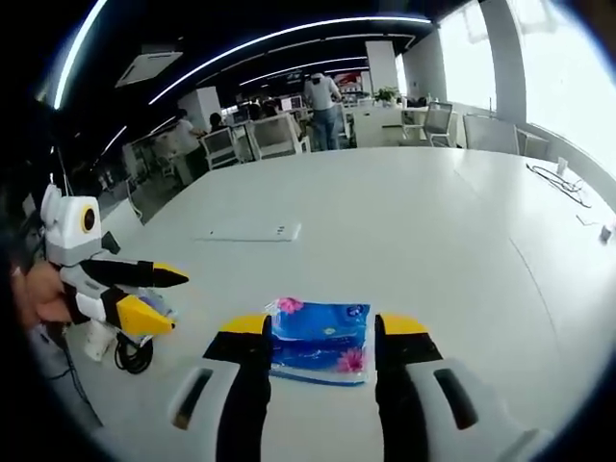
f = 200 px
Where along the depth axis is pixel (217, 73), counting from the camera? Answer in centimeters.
Looks like 384.2cm.

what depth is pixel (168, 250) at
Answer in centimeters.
Pixel (168, 250) sits about 44.1cm away.

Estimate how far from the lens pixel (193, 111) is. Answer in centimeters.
The depth is 432.7cm.

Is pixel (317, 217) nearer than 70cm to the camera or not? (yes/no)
yes

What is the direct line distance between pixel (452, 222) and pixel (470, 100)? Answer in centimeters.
It's about 344.9cm.

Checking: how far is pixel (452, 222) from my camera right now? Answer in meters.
It's 0.346m away.

